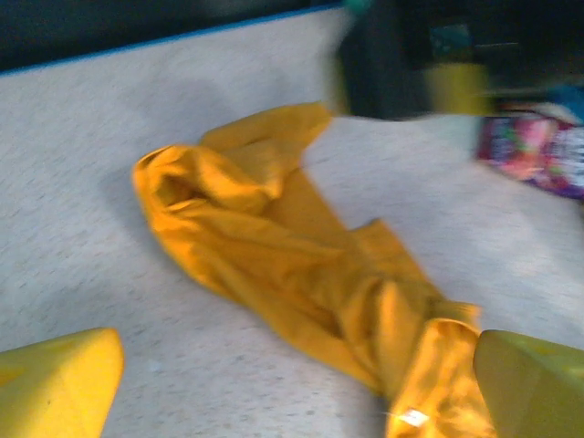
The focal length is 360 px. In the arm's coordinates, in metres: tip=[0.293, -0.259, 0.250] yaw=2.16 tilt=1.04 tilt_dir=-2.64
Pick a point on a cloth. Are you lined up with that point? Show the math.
Cloth: at (230, 203)
Going straight down, the gripper lands at: (258, 411)
Error right in the image ~ -0.038 m
Error up in the image ~ 0.171 m
Image right, in the arm's axes = (cos(yaw), sin(yaw)) = (cos(2.16), sin(2.16)) = (-0.556, 0.831)
Image up, in the arm's axes = (-sin(yaw), cos(yaw)) = (-0.831, -0.556)
Move = error right * image right + error up * image up = -0.038 * (-0.556, 0.831) + 0.171 * (-0.831, -0.556) = (-0.121, -0.127) m
Target = tip + move = (0.293, -0.259) + (-0.121, -0.127) = (0.172, -0.386) m
Length of the move = sqrt((-0.121)**2 + (-0.127)**2) = 0.175 m
Lined up (within 0.02 m)? 0.175 >= 0.02, so no
